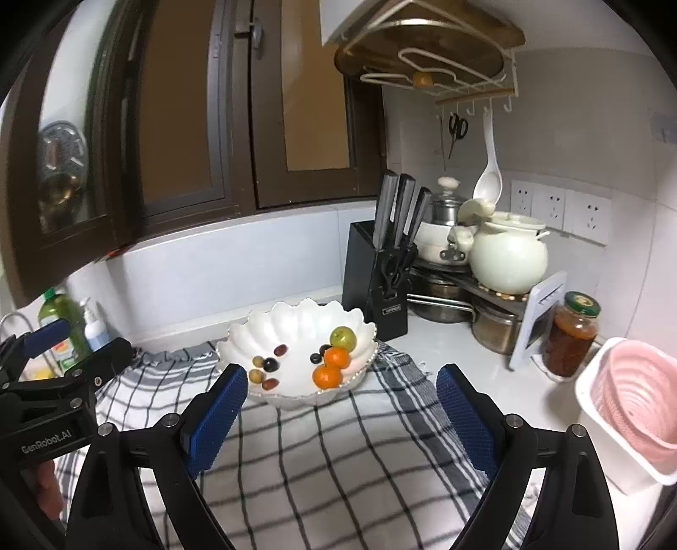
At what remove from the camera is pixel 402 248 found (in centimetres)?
43.8

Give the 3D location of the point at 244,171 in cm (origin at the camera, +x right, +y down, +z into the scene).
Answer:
(-22.5, -27.5, 52.4)

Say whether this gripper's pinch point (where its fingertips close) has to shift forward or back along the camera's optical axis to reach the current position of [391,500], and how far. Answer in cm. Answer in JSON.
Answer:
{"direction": "forward", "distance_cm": 9.6}

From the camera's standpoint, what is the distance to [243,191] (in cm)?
54.2

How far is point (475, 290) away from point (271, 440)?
0.424 meters

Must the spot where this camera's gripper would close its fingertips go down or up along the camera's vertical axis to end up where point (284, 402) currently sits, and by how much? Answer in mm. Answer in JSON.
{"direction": "down", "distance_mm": 114}

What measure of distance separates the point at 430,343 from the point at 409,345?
0.047m

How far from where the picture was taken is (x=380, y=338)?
0.519 m

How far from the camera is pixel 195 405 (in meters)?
0.078

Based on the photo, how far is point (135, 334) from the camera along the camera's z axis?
0.472 m

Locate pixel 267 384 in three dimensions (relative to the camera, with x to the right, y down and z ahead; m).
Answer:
(-0.124, 0.155, 0.399)

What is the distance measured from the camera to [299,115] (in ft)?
1.743

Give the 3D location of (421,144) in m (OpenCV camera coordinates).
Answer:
(0.208, -0.385, 0.588)

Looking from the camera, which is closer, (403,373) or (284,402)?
(284,402)

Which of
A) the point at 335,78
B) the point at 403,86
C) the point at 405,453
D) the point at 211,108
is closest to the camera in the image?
the point at 405,453

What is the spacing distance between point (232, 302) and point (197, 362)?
0.160 m

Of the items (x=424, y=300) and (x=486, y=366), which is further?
(x=424, y=300)

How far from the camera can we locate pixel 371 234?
0.464m

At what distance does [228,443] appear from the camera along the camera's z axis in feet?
1.004

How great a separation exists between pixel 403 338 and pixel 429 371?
11.6 centimetres

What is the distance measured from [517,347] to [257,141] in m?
0.672

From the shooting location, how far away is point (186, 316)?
20.51 inches

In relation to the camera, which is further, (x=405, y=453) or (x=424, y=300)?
(x=424, y=300)

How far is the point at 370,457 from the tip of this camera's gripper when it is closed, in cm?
24.2

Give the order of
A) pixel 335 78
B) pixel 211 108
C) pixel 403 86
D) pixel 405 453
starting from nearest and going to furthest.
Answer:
1. pixel 405 453
2. pixel 403 86
3. pixel 211 108
4. pixel 335 78

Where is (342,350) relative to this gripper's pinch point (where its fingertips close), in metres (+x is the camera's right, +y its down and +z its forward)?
(-0.001, 0.064, 0.306)

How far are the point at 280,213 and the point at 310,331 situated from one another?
0.273 metres
